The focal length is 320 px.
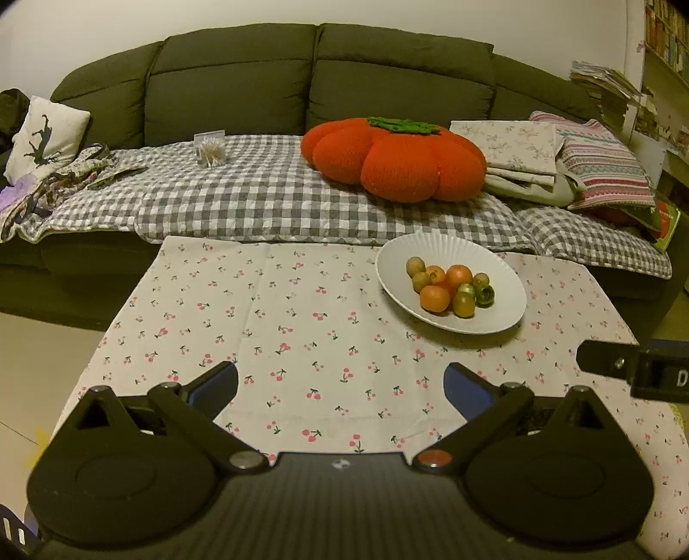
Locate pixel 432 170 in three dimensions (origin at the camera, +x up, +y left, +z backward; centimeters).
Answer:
(19.6, -15.1, -48.9)

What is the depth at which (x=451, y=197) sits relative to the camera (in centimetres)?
52.4

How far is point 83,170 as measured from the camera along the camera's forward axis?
0.645 m

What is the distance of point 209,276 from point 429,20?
1.212m

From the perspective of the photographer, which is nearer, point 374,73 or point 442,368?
point 442,368

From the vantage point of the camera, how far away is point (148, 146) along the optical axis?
90.0 cm

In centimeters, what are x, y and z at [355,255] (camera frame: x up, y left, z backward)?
(5.3, -2.3, -50.0)

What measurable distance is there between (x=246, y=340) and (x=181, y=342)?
0.263 feet

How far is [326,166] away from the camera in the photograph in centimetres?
52.2

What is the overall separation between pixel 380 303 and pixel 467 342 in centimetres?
12.4

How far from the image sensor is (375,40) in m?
0.803

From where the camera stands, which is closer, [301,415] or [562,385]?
[301,415]

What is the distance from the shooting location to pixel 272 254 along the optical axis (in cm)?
49.4

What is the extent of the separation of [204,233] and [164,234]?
0.258 ft

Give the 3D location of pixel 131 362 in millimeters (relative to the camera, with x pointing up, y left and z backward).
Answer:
(-85, 243, -310)

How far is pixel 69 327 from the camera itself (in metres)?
0.702

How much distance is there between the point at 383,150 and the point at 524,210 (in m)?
0.418

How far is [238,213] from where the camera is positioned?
0.505 metres

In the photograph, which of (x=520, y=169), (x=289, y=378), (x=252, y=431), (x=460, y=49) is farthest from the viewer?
(x=460, y=49)

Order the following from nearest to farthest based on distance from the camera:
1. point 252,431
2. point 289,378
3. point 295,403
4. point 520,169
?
point 252,431 → point 295,403 → point 289,378 → point 520,169

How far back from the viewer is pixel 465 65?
800 millimetres

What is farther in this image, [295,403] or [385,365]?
[385,365]

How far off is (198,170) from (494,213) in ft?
2.034
